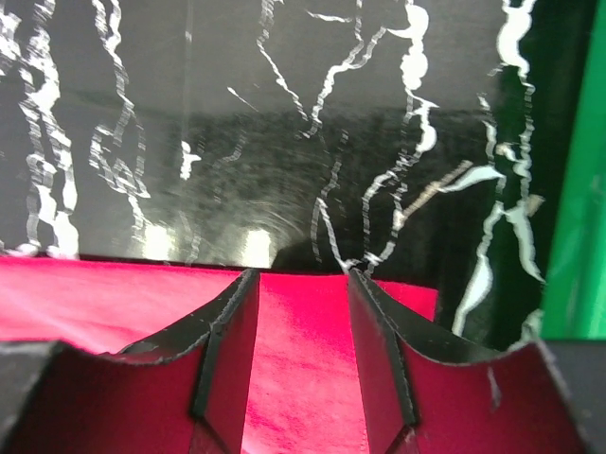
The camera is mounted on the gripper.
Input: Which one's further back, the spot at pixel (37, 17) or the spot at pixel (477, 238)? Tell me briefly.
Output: The farther one is the spot at pixel (37, 17).
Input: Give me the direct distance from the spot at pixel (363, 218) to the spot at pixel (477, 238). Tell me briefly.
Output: My estimate is 1.7 inches.
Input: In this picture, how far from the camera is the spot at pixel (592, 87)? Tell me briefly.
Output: The spot at pixel (592, 87) sits about 4.9 inches away.
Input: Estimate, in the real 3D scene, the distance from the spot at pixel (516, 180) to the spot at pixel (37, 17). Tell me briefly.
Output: roughly 8.7 inches
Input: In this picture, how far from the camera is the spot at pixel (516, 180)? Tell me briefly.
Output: That's 5.3 inches.
